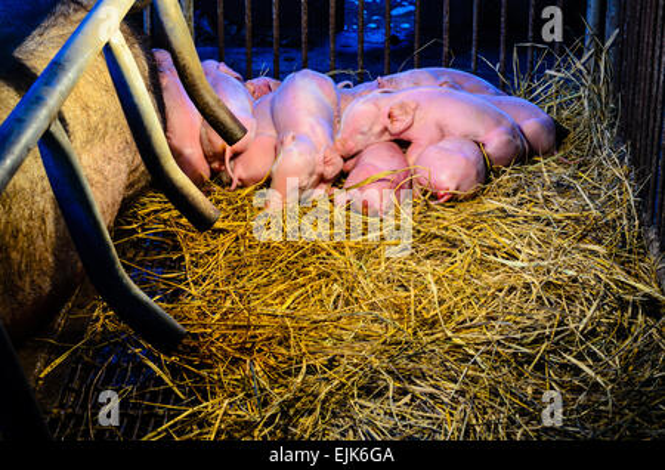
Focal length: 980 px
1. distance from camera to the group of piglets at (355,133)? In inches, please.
63.8 inches
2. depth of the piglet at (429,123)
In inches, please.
63.6 inches
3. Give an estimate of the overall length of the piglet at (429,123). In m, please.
0.294 meters
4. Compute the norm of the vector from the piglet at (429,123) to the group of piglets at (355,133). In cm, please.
12.3 centimeters
